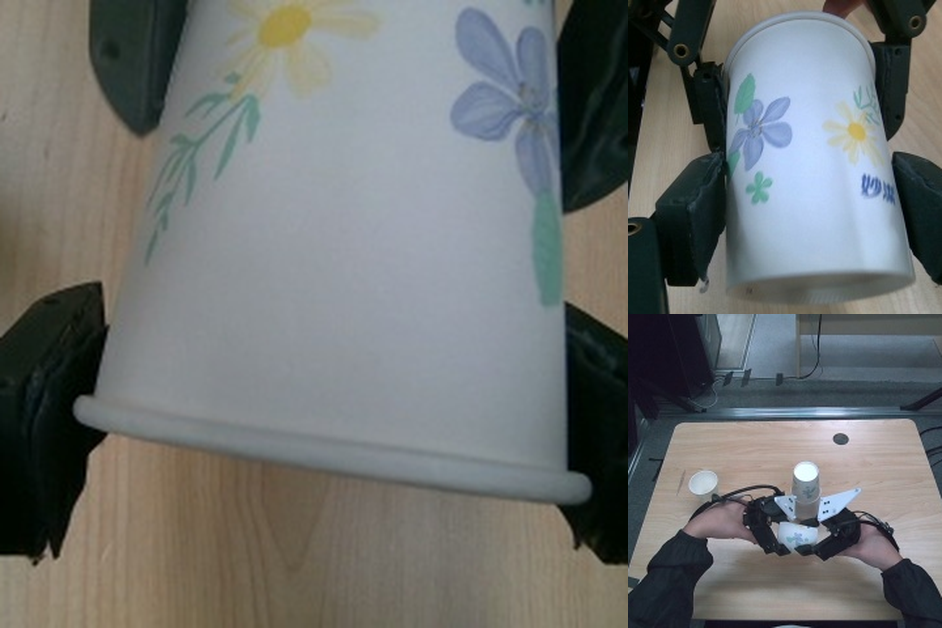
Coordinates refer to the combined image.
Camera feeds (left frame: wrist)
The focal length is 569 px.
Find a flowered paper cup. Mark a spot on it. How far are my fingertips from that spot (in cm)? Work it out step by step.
Where the fingertips would meet: at (289, 346), depth ≈ 11.2 cm
Flowered paper cup: at (349, 263), depth ≈ 5.4 cm
Forward = object depth - fingertip depth = 5.4 - 11.2 = -5.8 cm
Right of the fingertips ≈ 0.0 cm
Down from the fingertips ≈ -1.1 cm
Straight-line distance = √(forward² + right² + down²) = √((-5.8)² + 0.0² + (-1.1)²) = 5.9 cm
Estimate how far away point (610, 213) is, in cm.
20.7
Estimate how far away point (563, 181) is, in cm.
8.1
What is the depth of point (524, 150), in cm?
6.1
